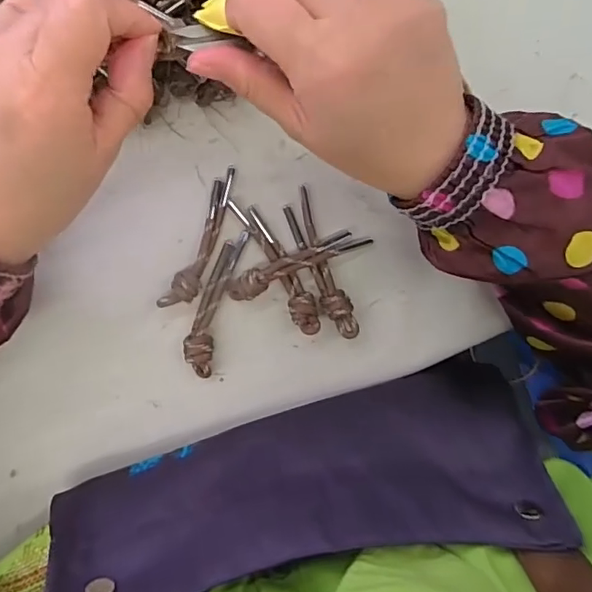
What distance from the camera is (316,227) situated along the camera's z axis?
31.2 centimetres

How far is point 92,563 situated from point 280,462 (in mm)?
94

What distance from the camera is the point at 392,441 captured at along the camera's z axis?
0.955ft

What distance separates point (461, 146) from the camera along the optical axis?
22.0 centimetres

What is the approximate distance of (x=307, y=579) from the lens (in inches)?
10.05

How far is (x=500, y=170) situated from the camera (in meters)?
0.228

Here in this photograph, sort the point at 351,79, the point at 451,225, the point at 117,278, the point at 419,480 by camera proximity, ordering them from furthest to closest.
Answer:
the point at 117,278 > the point at 419,480 > the point at 451,225 > the point at 351,79

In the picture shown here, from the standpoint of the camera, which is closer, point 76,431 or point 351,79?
point 351,79

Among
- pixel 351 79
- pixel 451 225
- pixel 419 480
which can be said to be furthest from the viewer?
pixel 419 480

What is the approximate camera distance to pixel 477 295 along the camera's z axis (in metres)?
0.320

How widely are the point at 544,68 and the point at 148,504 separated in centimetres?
33.4

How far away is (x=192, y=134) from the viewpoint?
30.3 cm

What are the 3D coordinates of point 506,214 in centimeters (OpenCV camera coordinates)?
(9.3, -3.7, 23.4)

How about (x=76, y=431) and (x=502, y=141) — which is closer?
(x=502, y=141)

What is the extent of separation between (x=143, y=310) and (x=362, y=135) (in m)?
0.175

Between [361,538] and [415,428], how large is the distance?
7.9cm

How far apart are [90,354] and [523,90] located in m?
0.307

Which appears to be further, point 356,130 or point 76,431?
point 76,431

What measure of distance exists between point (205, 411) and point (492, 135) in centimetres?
21.4

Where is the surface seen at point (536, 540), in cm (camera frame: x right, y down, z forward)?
(10.7, 10.8, 25.2)

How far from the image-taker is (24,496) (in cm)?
31.1

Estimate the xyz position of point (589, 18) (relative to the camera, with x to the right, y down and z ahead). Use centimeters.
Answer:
(18.5, -17.5, 32.0)

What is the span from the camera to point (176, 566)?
9.44 inches
